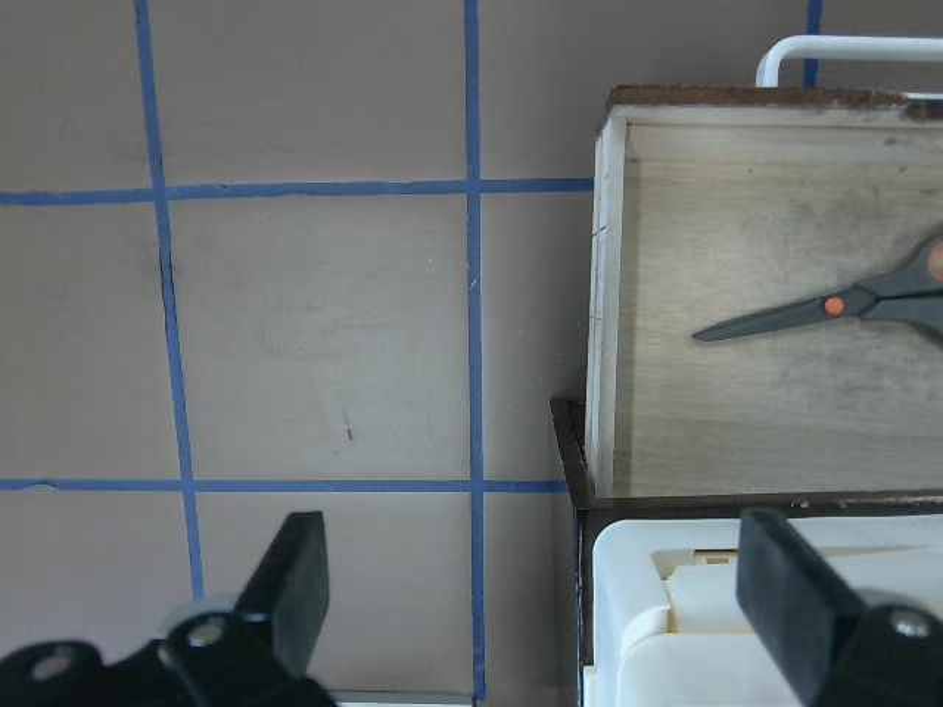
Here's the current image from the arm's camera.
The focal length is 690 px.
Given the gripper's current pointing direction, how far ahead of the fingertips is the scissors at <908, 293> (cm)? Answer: 24.7 centimeters
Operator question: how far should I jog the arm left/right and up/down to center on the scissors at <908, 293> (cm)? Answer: 22.5 centimeters right, 2.3 centimeters up
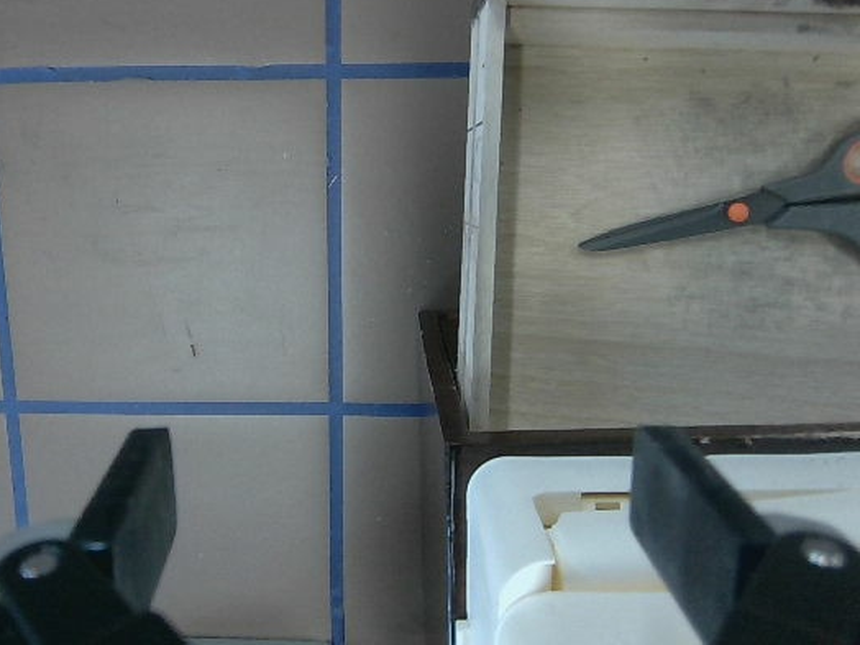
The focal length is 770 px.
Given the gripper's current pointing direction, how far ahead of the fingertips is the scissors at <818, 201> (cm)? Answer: 24.5 centimeters
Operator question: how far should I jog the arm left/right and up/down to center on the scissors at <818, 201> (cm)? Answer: 22.3 centimeters right, 1.4 centimeters up
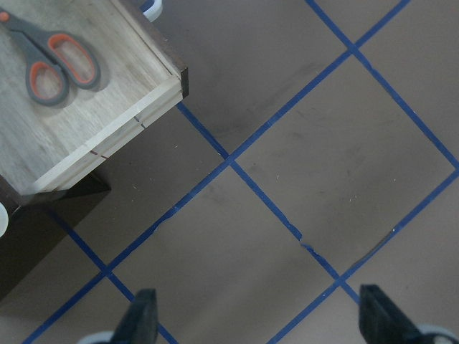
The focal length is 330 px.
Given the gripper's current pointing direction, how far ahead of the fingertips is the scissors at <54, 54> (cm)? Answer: 20.8 centimeters
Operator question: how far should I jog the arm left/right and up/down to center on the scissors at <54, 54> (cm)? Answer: 20.1 centimeters left, 16.3 centimeters up
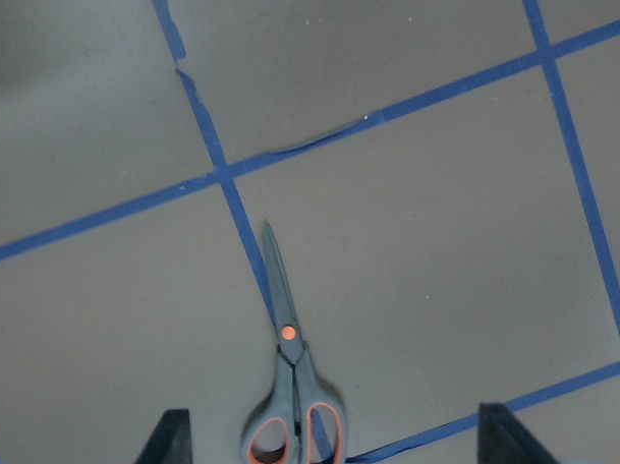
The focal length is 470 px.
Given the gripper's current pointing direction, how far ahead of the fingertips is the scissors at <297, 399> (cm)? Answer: 18.1 centimeters
